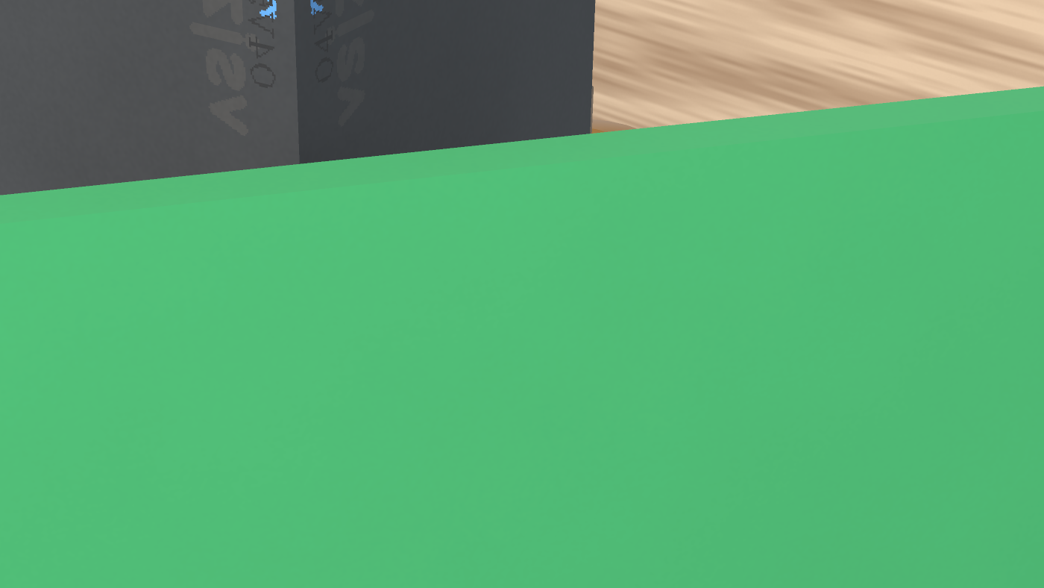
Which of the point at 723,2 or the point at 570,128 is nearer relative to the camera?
the point at 570,128

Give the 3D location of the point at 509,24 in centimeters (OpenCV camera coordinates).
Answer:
(-0.2, -3.5, 25.0)

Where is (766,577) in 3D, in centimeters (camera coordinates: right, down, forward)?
(3.1, 3.6, 24.5)

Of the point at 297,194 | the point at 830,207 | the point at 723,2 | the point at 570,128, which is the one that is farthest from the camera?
the point at 723,2

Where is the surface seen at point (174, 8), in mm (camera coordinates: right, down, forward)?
(-39, -32, 216)

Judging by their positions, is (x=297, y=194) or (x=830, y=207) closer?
(x=297, y=194)

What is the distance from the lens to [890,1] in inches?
28.02

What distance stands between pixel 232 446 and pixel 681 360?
0.053m

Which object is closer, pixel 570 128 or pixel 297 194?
pixel 297 194

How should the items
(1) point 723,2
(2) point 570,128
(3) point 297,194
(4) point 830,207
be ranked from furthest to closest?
(1) point 723,2
(2) point 570,128
(4) point 830,207
(3) point 297,194

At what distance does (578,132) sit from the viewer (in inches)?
10.82

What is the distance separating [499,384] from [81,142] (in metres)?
0.059

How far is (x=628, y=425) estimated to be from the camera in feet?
0.747

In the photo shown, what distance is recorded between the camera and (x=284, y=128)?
0.704 ft

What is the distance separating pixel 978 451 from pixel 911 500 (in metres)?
0.010

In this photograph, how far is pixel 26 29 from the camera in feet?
0.751

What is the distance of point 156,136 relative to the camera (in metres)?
0.225

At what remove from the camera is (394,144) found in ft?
0.761

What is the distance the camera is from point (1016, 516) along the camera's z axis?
25.4 cm

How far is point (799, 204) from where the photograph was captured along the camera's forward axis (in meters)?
0.221

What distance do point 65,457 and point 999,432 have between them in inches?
4.57

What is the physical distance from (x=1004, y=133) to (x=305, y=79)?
0.266ft
